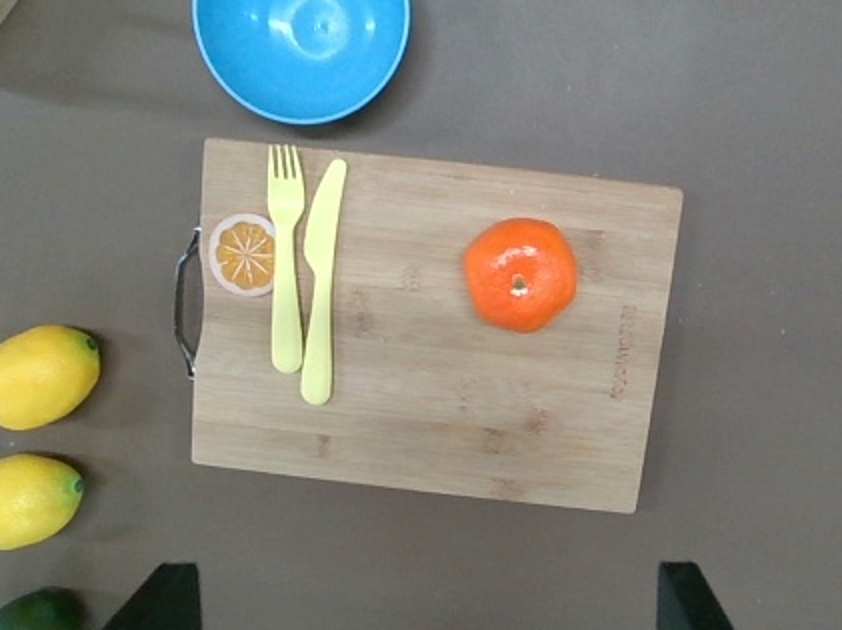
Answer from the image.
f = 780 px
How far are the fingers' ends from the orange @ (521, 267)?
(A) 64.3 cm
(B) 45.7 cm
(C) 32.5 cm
C
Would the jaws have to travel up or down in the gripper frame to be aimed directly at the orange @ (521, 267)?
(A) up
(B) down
A
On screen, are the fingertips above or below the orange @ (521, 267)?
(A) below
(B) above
A
